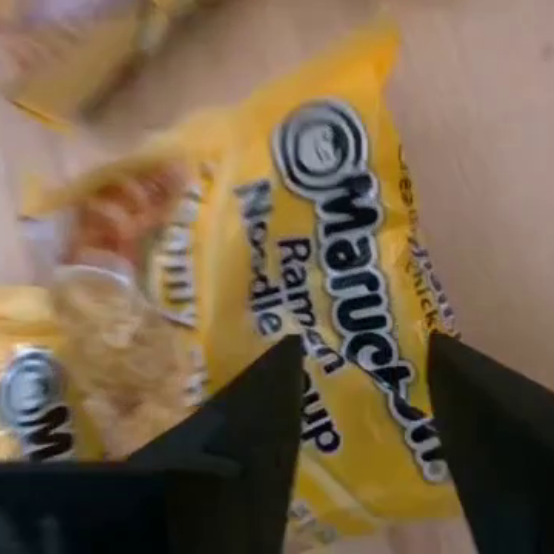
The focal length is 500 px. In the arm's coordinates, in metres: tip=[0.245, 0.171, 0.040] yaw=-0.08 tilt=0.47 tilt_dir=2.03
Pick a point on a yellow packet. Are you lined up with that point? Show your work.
Yellow packet: pixel (325, 263)
Spot straight below the gripper: (381, 356)
Error right in the picture ≈ -0.013 m
Error up in the picture ≈ 0.023 m
Picture right, in the arm's axes = (cos(yaw), sin(yaw)) = (cos(-0.08), sin(-0.08)) = (0.997, -0.080)
Picture up, in the arm's axes = (-sin(yaw), cos(yaw)) = (0.080, 0.997)
Move = error right × picture right + error up × picture up = -0.013 × (0.997, -0.080) + 0.023 × (0.080, 0.997) = (-0.011, 0.024) m
Goal = tip + move = (0.245, 0.171) + (-0.011, 0.024) = (0.234, 0.195) m
Distance to move = √((-0.011)² + 0.024²) = 0.026 m
Lined up (within 0.02 m)? 0.026 ≥ 0.02, so no
